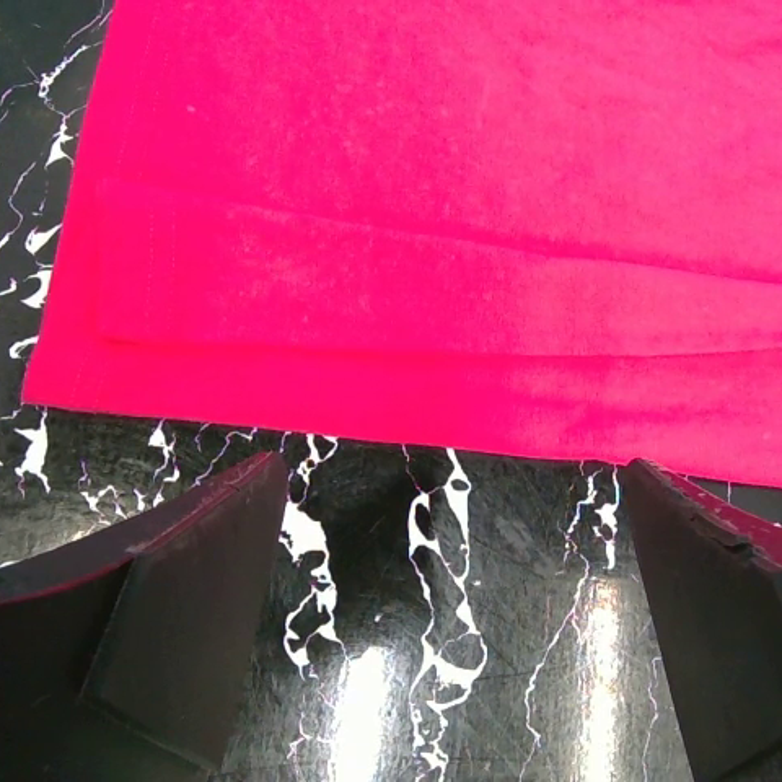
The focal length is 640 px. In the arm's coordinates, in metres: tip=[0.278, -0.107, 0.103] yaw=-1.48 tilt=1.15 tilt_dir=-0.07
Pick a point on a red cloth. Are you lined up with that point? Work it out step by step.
Red cloth: at (567, 228)
Going straight down, the gripper lands at: (374, 508)
Offset right in the image ~ 0.081 m
Offset up in the image ~ 0.126 m
Image right, in the arm's axes = (cos(yaw), sin(yaw)) = (cos(-1.48), sin(-1.48)) = (0.091, -0.996)
Image up, in the arm's axes = (-sin(yaw), cos(yaw)) = (0.996, 0.091)
Move = offset right * image right + offset up * image up = 0.081 * (0.091, -0.996) + 0.126 * (0.996, 0.091) = (0.133, -0.069) m
Target = tip + move = (0.278, -0.107) + (0.133, -0.069) = (0.411, -0.176) m
Length of the move = sqrt(0.133**2 + (-0.069)**2) = 0.150 m
Lined up (within 0.02 m)? 0.150 >= 0.02, so no
